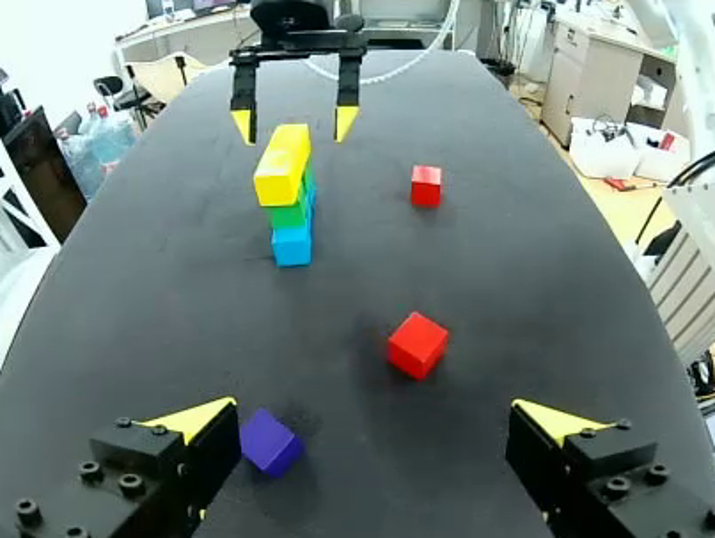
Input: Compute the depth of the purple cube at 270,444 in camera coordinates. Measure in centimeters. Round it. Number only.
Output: 20
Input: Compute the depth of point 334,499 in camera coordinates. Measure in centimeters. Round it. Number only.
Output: 20
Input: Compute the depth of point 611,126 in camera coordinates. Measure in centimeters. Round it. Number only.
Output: 166
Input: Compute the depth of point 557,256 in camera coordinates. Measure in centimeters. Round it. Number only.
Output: 33
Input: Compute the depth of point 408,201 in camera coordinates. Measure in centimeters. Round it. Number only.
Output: 40
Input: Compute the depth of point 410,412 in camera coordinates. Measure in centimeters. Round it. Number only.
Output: 24
